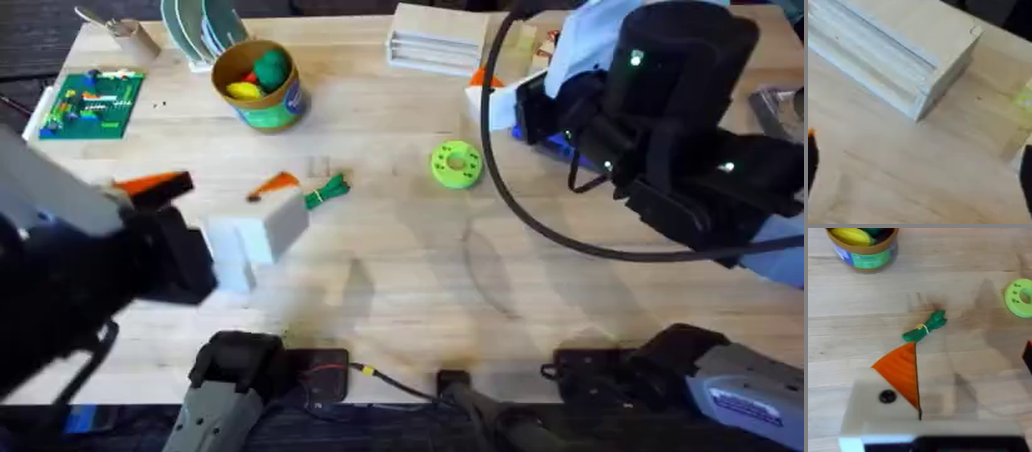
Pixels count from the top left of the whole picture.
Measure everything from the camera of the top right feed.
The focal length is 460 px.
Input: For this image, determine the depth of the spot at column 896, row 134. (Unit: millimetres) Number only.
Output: 444
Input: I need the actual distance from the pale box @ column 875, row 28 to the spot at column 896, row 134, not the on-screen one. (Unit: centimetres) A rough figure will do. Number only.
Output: 11
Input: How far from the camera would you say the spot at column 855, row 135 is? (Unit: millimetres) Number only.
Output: 431
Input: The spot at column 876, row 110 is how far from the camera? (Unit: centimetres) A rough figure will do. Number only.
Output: 45
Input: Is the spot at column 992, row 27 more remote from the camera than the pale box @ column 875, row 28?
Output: yes
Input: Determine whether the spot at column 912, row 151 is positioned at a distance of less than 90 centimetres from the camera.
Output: yes
